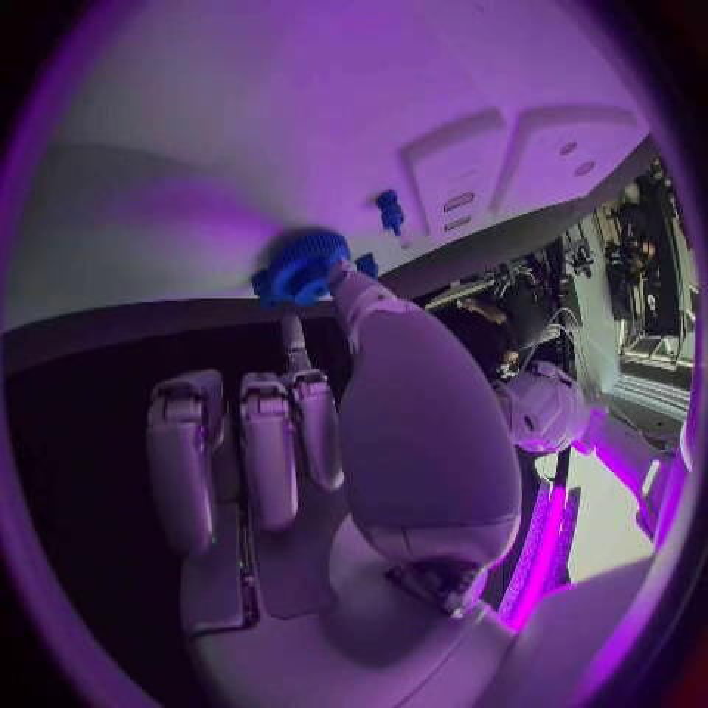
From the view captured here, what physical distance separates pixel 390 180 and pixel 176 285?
14.6 cm

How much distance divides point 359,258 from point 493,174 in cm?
12.6

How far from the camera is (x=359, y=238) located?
5.77 inches

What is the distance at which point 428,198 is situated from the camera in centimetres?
10.3

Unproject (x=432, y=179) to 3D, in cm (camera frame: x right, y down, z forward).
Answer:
(4.5, -7.5, 8.5)

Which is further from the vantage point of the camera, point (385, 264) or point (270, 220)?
point (385, 264)

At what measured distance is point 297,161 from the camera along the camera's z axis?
0.212 ft

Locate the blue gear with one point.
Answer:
(301,264)

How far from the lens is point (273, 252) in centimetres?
12.3

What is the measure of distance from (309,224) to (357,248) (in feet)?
0.206

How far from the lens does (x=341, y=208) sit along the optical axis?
0.346ft

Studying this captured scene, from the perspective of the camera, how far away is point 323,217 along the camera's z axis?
10.8 centimetres

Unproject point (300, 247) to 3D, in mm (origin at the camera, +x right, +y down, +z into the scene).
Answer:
(-30, -53, 115)

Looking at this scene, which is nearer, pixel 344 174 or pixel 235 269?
pixel 344 174

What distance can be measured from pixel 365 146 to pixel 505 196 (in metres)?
0.131

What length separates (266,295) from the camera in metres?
0.141

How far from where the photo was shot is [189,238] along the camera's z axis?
0.075 metres

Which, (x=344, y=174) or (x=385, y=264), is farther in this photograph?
(x=385, y=264)
